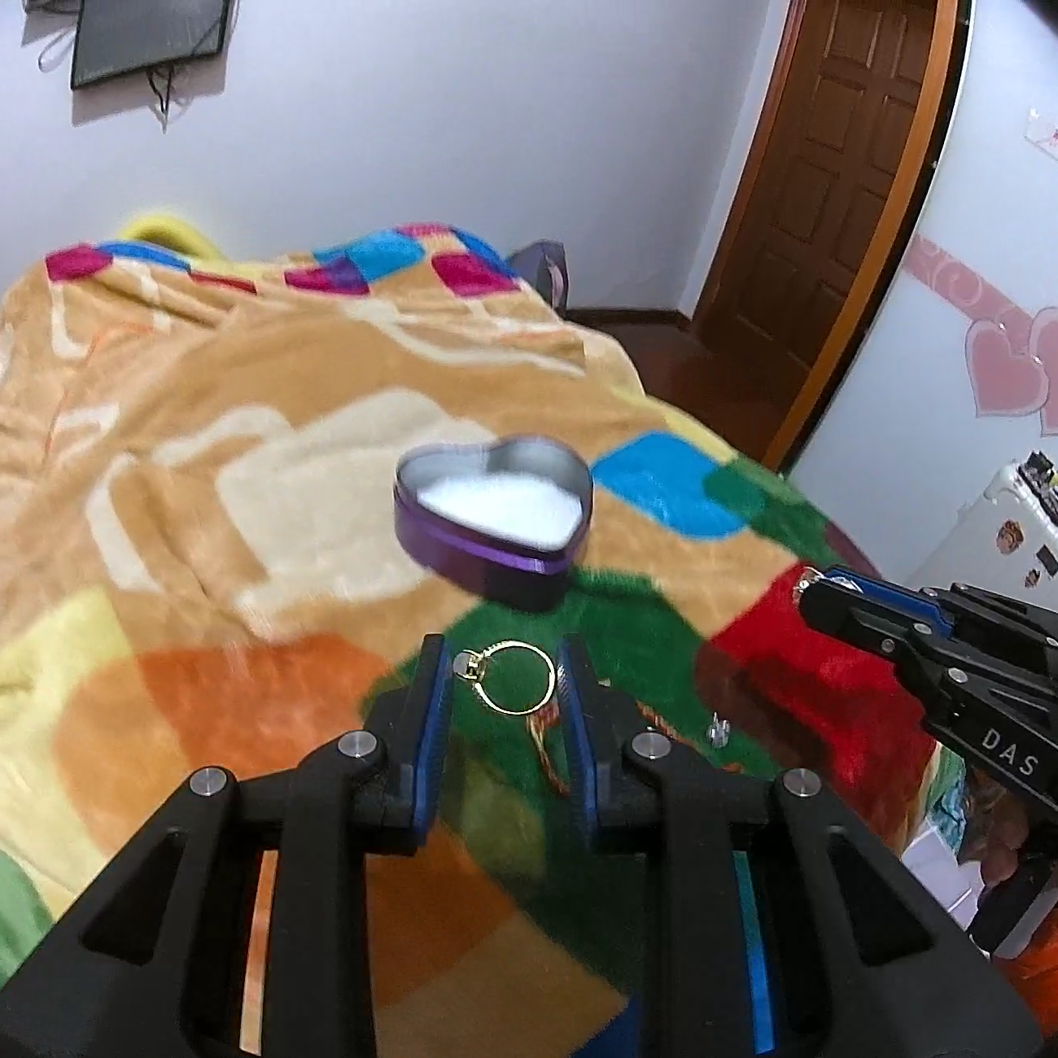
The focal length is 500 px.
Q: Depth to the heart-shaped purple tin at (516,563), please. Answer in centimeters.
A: 20.9 centimeters.
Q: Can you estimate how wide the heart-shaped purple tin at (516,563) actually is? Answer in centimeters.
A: 9.4 centimeters.
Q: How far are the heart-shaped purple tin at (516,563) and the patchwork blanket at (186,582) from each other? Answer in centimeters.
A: 15.2 centimeters.
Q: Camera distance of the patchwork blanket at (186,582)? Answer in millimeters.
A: 195 millimeters.
